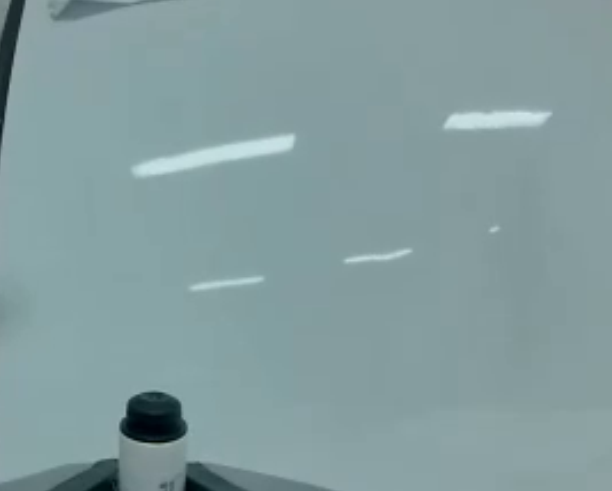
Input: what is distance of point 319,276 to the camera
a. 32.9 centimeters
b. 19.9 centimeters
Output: b. 19.9 centimeters
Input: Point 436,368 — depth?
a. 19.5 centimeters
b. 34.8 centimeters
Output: a. 19.5 centimeters
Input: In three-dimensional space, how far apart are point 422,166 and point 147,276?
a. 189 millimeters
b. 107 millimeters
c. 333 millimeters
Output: a. 189 millimeters
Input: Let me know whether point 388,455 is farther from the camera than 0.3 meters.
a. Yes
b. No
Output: b. No
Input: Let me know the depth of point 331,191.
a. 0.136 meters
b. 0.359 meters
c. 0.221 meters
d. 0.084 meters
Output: c. 0.221 meters
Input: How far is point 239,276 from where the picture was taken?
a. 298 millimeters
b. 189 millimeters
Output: b. 189 millimeters
